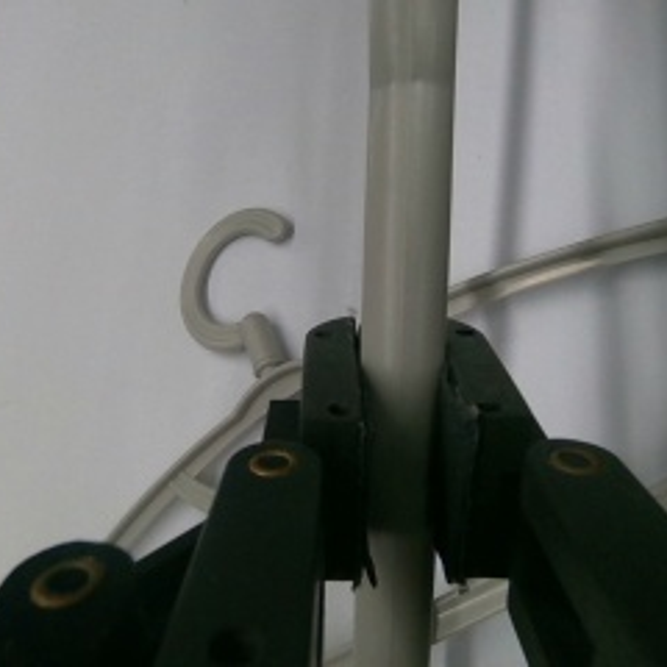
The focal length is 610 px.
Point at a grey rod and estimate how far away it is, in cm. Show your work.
Position in the image: (396, 337)
Edge pixels: (361, 332), (442, 334)
Apparent size = √((442 − 361)² + (334 − 332)²) = 81 px
Physical size ≈ 1.2 cm
Distance from the camera = focal length × physical size / apparent size = 610 × 1.2 / 81 = 9.0 cm
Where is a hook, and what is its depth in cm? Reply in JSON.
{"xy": [251, 334], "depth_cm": 24.1}
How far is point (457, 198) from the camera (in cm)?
22.0
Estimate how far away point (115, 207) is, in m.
0.319
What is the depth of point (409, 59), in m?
0.090
